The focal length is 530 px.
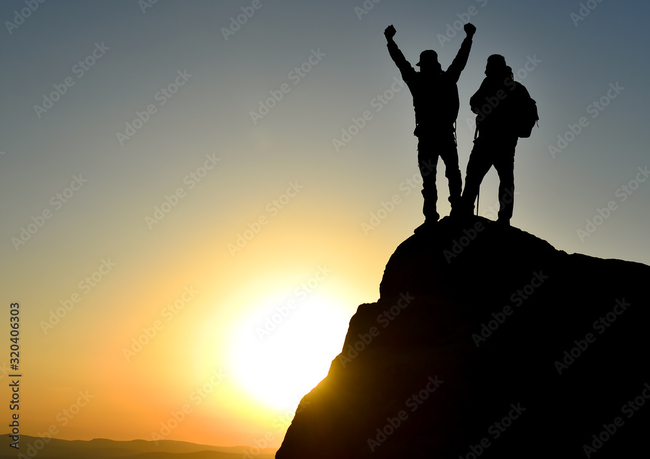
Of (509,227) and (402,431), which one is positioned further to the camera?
(509,227)

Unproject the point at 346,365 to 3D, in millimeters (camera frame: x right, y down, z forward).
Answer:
(392, 2526, 9766)

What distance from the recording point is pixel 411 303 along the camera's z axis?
952 centimetres

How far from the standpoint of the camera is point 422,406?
8.05 m

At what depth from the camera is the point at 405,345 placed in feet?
30.2

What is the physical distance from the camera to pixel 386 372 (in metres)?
8.60

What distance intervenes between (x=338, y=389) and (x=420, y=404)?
174 centimetres

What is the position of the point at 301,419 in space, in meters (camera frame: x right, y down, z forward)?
(-0.42, 3.42, 9.50)

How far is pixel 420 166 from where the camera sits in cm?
1116

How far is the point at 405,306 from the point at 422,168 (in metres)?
3.18

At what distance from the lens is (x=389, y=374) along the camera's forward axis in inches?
336

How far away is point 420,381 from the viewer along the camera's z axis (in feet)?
26.8

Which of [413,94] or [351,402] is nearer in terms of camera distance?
[351,402]

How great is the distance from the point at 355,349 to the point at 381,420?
1.82 meters

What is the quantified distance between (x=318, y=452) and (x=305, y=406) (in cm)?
96

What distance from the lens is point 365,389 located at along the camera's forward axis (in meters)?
8.73

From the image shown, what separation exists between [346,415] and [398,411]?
940mm

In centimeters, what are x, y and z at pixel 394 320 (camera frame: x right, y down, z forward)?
(126, 164, 952)

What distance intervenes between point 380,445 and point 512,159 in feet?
20.1

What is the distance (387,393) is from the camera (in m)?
8.46

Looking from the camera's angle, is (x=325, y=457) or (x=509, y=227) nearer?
(x=325, y=457)
